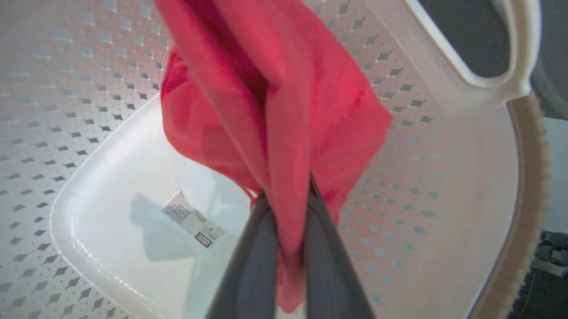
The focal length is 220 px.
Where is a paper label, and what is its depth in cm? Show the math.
Location: (193, 220)
Edge pixels: (170, 200), (217, 242)
Size in pixels = sqrt((217 - 170)^2 + (242 - 200)^2) = 63 px
Real size ≈ 5.9 cm
Depth = focal length * real size / size in pixels = 220 * 5.9 / 63 = 20.6 cm
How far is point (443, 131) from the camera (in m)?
0.141
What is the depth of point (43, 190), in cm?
13.2
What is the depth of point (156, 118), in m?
0.183
